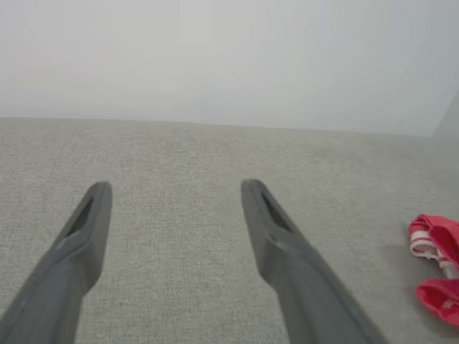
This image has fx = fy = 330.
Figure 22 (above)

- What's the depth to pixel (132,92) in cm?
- 58.4 centimetres
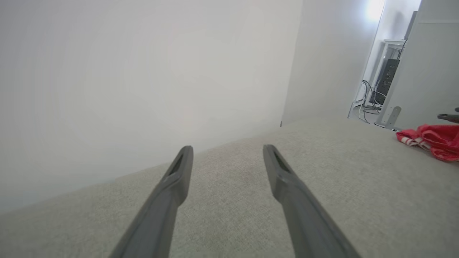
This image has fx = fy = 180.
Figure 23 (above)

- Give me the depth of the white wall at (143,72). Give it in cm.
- 34.6 centimetres
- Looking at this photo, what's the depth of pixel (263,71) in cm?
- 54.9 centimetres
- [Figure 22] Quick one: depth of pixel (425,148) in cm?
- 51.6 centimetres
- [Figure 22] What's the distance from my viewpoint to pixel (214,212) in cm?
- 30.7 centimetres
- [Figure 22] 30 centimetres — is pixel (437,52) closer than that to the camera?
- nope
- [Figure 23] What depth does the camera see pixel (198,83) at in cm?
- 42.8 centimetres
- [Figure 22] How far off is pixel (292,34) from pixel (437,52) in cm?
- 32.2 centimetres
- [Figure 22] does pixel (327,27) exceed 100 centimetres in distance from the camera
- nope
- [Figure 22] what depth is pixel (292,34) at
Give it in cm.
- 60.3 centimetres
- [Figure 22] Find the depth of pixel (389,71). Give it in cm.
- 70.3 centimetres
